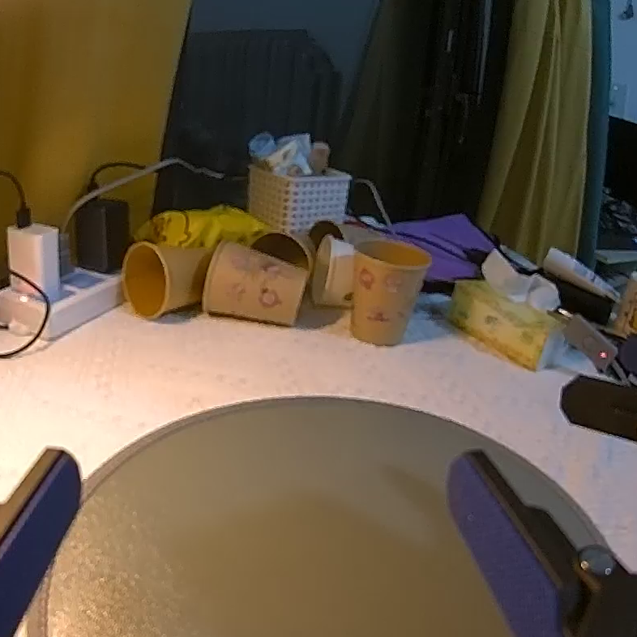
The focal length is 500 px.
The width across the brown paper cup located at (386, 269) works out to 5.7 centimeters.
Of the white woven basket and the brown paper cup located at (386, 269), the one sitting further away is the white woven basket.
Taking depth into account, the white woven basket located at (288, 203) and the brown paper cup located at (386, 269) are 19.2 centimeters apart.
